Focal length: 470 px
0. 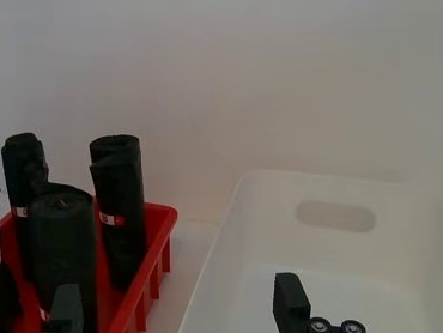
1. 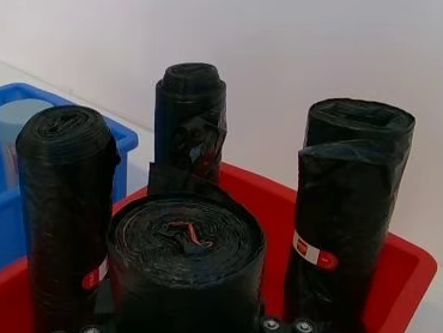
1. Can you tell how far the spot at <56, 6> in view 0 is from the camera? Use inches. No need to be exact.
21 inches
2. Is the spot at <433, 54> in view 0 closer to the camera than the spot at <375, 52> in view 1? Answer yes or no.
no
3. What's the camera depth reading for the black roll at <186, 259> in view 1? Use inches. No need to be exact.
5 inches
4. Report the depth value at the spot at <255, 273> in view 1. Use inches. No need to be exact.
5 inches
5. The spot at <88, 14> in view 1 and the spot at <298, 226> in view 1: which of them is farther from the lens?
the spot at <88, 14> in view 1
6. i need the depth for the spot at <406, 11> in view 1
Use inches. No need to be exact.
13 inches
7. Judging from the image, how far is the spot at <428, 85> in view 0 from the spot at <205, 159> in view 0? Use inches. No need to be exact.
10 inches
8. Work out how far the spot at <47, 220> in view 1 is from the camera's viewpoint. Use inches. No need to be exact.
8 inches
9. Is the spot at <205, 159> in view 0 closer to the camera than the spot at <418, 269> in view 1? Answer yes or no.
no
